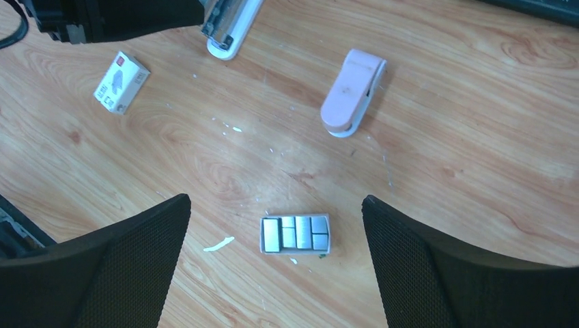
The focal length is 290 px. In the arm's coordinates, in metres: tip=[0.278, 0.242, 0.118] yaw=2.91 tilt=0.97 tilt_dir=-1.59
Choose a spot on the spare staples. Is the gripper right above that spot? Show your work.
Spare staples: pixel (300, 234)
Spot straight below the gripper: (314, 194)
Error right in the picture: about -0.010 m
Error up in the picture: about -0.031 m
Picture right, in the arm's axes = (cos(yaw), sin(yaw)) = (cos(2.91), sin(2.91)) = (-0.973, 0.230)
Picture up, in the arm's axes = (-sin(yaw), cos(yaw)) = (-0.230, -0.973)
Move = error right * picture right + error up * picture up = -0.010 * (-0.973, 0.230) + (-0.031) * (-0.230, -0.973) = (0.017, 0.028) m
Target = tip + move = (0.278, 0.242) + (0.017, 0.028) = (0.295, 0.270) m
Distance to move = sqrt(0.017^2 + 0.028^2) = 0.033 m
Lined up (within 0.02 m)? 0.033 >= 0.02, so no
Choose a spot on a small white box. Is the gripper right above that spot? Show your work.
Small white box: pixel (121, 82)
Spot straight below the gripper: (314, 194)
Error right in the picture: about -0.189 m
Error up in the picture: about 0.108 m
Picture right, in the arm's axes = (cos(yaw), sin(yaw)) = (cos(2.91), sin(2.91)) = (-0.973, 0.230)
Picture up, in the arm's axes = (-sin(yaw), cos(yaw)) = (-0.230, -0.973)
Move = error right * picture right + error up * picture up = -0.189 * (-0.973, 0.230) + 0.108 * (-0.230, -0.973) = (0.159, -0.149) m
Target = tip + move = (0.278, 0.242) + (0.159, -0.149) = (0.437, 0.093) m
Distance to move = sqrt(0.159^2 + (-0.149)^2) = 0.218 m
Lined up (within 0.02 m)? 0.218 >= 0.02, so no
